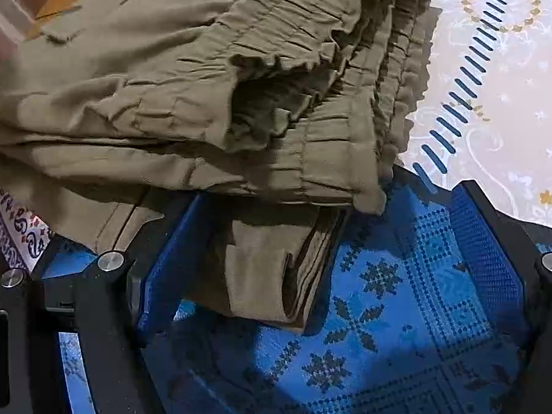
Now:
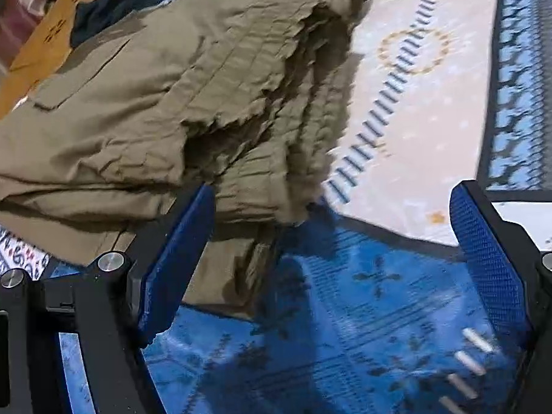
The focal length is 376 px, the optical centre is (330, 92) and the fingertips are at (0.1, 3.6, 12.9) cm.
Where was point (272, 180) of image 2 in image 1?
[354, 151]
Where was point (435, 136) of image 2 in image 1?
[535, 103]
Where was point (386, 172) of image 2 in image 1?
[486, 139]
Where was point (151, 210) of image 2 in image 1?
[177, 178]
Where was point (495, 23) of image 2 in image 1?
out of view
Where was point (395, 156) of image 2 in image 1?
[493, 121]
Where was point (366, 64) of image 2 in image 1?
[449, 16]
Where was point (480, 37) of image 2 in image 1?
out of view
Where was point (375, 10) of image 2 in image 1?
out of view
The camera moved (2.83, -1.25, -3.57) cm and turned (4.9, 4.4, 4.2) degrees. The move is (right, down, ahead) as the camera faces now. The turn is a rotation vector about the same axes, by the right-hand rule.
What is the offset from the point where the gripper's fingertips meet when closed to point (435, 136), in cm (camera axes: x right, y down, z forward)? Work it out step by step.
In image 1: (535, 103)
Lens distortion: too large to triangulate
Depth by eye ≈ 20.4 cm
Right of the camera ≈ 5.9 cm
Down from the camera ≈ 2.5 cm
From the fingertips = (right, down, depth) − fingertips = (5.9, 2.5, 20.4) − (0.1, 3.6, 12.9) = (5.8, -1.1, 7.5) cm
Is that point where the fingertips would close? no
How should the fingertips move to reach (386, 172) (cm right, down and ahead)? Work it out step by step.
In image 1: (486, 139)
Lens distortion: too large to triangulate
Depth by eye ≈ 19.1 cm
Right of the camera = (x − centre x) × depth / focal length = (386 − 330) × 19.1 / 376 = 2.8 cm
Down from the camera = (y − centre y) × depth / focal length = (172 − 92) × 19.1 / 376 = 4.1 cm
From the fingertips = (right, down, depth) − fingertips = (2.8, 4.1, 19.1) − (0.1, 3.6, 12.9) = (2.7, 0.5, 6.2) cm
Is that point where the fingertips would close? no
